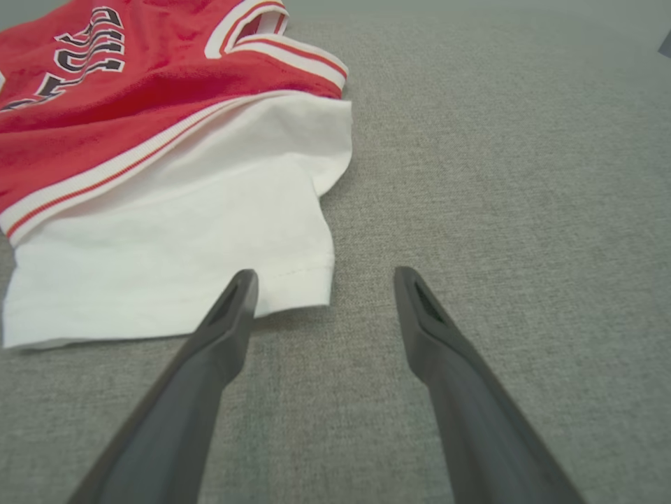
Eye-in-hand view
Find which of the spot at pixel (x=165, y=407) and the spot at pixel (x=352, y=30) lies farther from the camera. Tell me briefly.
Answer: The spot at pixel (x=352, y=30) is the farther one.
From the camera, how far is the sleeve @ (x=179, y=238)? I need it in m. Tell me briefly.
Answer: The camera is 0.133 m from the sleeve @ (x=179, y=238).
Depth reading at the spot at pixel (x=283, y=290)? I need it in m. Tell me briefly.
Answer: Approximately 0.116 m.
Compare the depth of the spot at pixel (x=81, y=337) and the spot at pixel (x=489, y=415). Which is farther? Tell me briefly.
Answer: Looks like the spot at pixel (x=81, y=337).
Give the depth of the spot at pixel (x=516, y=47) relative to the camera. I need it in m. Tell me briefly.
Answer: It's 0.275 m away.
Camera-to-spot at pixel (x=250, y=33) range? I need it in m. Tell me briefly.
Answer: About 0.268 m from the camera.
